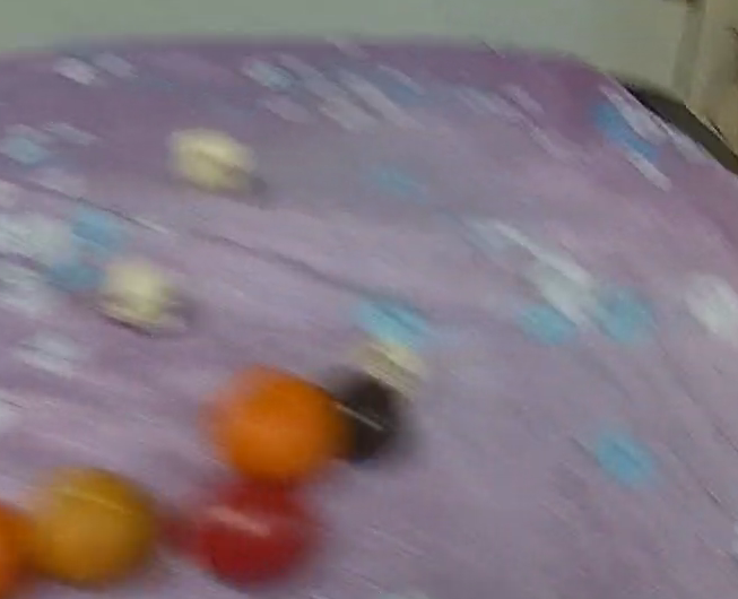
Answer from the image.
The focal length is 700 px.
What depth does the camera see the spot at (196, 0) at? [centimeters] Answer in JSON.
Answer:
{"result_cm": 111.9}
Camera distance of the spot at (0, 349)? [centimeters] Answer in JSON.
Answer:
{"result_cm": 22.3}
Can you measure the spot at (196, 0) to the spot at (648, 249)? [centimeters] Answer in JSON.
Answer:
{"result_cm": 104.2}
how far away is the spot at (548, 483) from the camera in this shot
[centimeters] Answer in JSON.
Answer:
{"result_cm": 19.9}
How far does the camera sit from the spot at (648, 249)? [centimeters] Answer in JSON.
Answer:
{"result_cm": 29.8}
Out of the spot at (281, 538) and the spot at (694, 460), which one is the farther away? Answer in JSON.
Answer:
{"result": "spot at (694, 460)"}
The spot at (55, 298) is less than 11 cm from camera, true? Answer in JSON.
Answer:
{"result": false}
